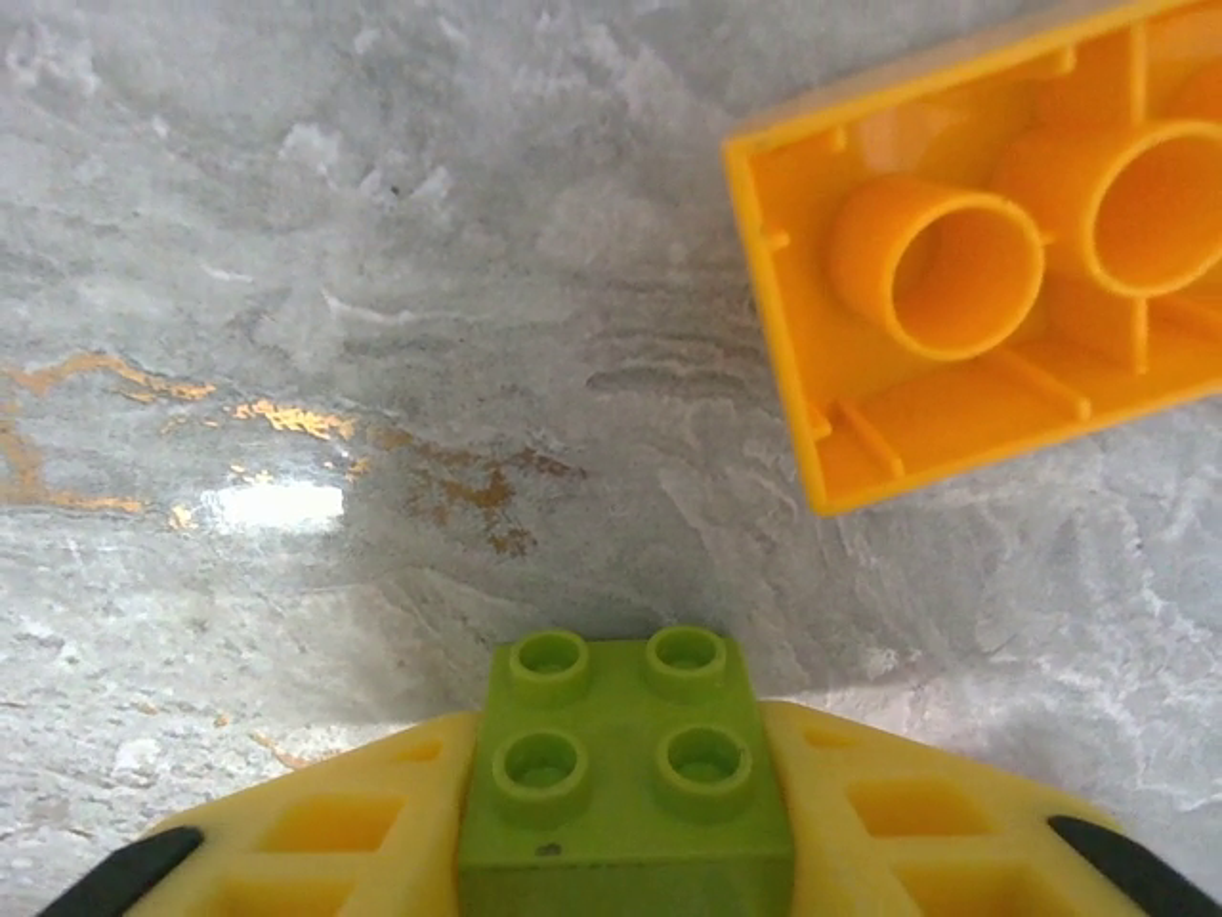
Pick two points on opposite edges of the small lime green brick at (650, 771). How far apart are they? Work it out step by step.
Actual size ≈ 3.1 cm
Endpoints: (474, 771), (772, 771)
Size in the image = 772 - 474 = 298 px
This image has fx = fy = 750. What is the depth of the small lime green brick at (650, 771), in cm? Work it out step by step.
Depth = focal length * actual size / size in the image = 750 * 3.1 / 298 = 7.8 cm
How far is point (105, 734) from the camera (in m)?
0.10
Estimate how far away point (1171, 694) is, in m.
0.11
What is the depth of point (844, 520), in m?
0.09
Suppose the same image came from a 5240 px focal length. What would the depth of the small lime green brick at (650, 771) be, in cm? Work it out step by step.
Depth = focal length * actual size / size in the image = 5240 * 3.1 / 298 = 54.5 cm
